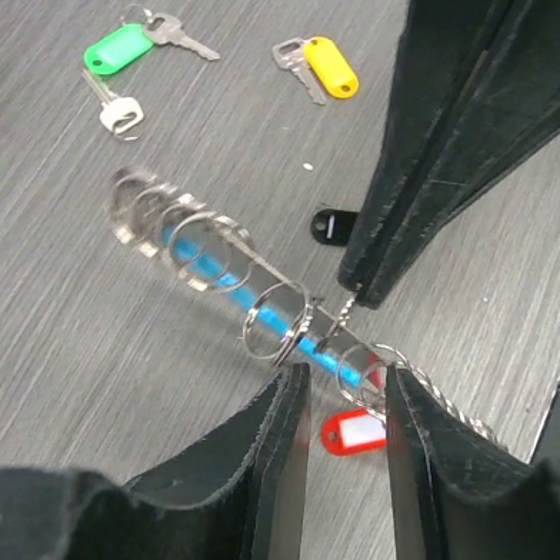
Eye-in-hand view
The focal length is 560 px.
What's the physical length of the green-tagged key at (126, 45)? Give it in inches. Approximately 1.7 in.
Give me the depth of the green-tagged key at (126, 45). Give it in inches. Approximately 13.9 in.
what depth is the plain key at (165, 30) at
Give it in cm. Approximately 36.1 cm.
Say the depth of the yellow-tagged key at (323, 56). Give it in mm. Approximately 362 mm.
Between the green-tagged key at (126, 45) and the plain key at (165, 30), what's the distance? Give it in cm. Approximately 2.7 cm.
